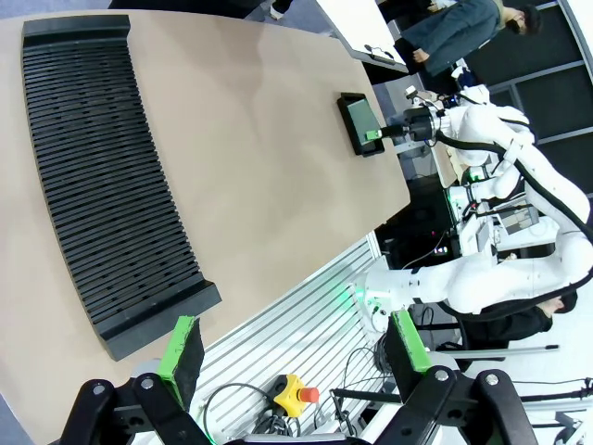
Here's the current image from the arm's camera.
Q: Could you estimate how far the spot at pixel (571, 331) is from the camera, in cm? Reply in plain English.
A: It's 252.9 cm away.
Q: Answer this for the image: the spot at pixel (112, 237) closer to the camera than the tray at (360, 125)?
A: yes
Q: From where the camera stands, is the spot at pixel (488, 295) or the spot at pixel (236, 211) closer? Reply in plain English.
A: Closer: the spot at pixel (236, 211)
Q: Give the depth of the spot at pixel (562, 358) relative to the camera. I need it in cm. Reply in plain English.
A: It's 237.9 cm away.
